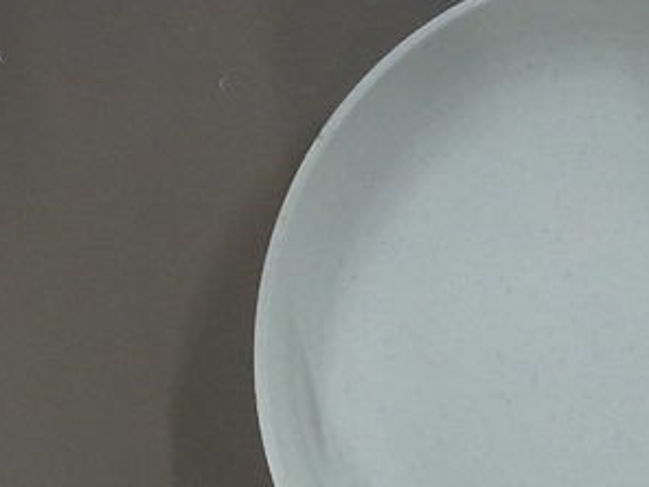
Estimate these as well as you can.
Operator: Depth of pixel (88, 308) from the viewer? Report lengths in mm.
Robot: 264 millimetres from the camera.
Operator: Judging from the image, how far is pixel (134, 66) from pixel (382, 444)? Report lengths in mm.
Robot: It comes to 121 millimetres.
Operator: Give me the depth of pixel (134, 66). Report lengths in mm.
Robot: About 271 millimetres from the camera.
Operator: Give me the range from the camera to pixel (382, 444). Report lengths in mm.
Robot: Roughly 276 millimetres.
Operator: How far away does pixel (156, 91) sit from the point where this was shot? Report lengths in mm.
Robot: I'd say 271 millimetres.
